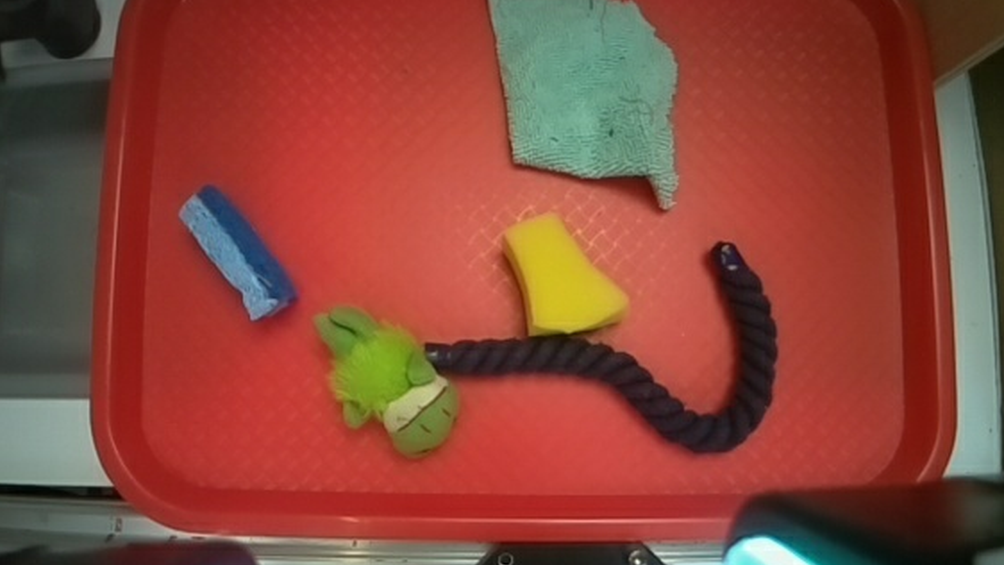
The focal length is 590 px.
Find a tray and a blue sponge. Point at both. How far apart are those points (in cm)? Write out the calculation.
Tray: at (499, 497), depth ≈ 26.5 cm
Blue sponge: at (238, 251), depth ≈ 25.0 cm
Offset across the image ≈ 15.6 cm
Depth offset = 26.5 - 25.0 = 1.5 cm
Distance = sqrt(offset across the image^2 + depth offset^2) = sqrt(15.6^2 + 1.5^2) = 15.7 cm
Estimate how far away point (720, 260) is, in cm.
26.8
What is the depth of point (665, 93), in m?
0.28
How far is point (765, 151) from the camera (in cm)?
28.0
